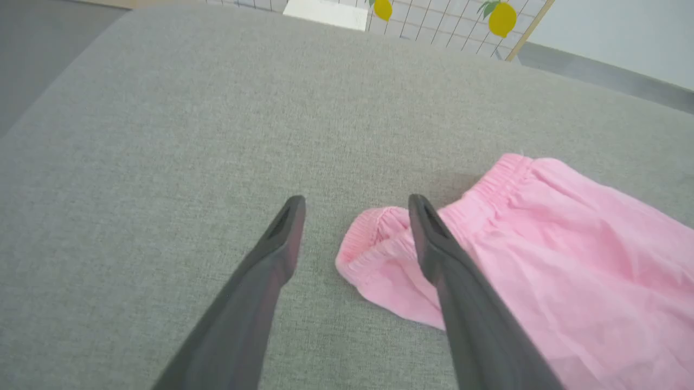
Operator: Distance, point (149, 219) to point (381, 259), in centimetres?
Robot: Just about 15.4 centimetres.
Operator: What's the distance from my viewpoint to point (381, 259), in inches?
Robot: 5.9 inches or so.
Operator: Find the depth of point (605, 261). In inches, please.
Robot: It's about 6.0 inches away.
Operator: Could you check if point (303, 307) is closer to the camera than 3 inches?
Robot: nope
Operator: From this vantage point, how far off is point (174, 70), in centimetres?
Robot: About 23.9 centimetres from the camera.
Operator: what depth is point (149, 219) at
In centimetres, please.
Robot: Its depth is about 17.2 centimetres.
